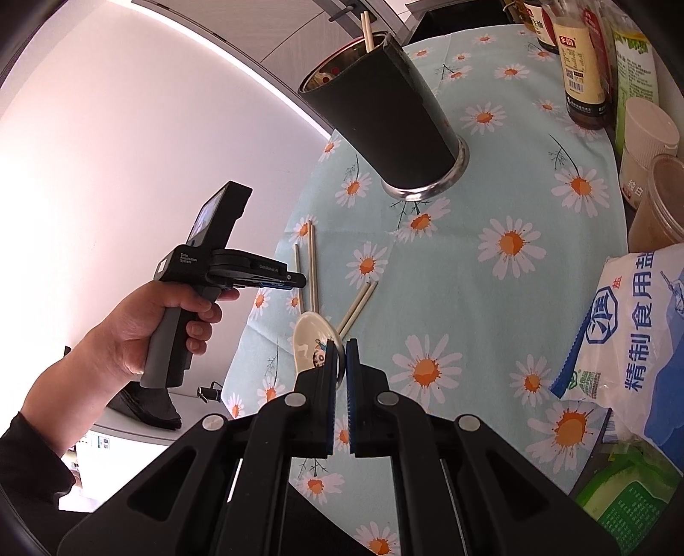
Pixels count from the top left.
- How far apart, point to point, are the dark utensil cup near <384, 111> and the point at <490, 372>? [meters]
- 0.225 m
- What distance separates the cream ceramic spoon near <310, 342> from the point at <488, 110>? [meters]
- 0.342 m
- What's the depth to the dark utensil cup near <384, 111>? [meters]
- 0.182 m
